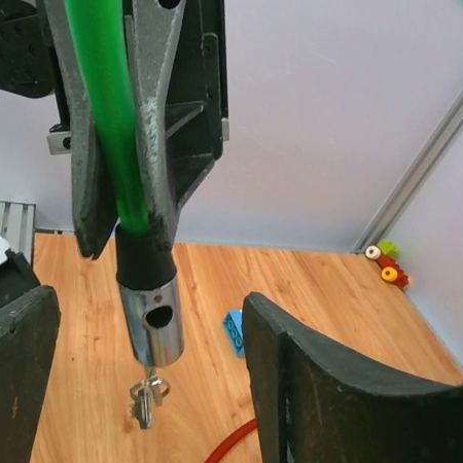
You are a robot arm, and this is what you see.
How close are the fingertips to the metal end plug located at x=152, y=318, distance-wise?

10 mm

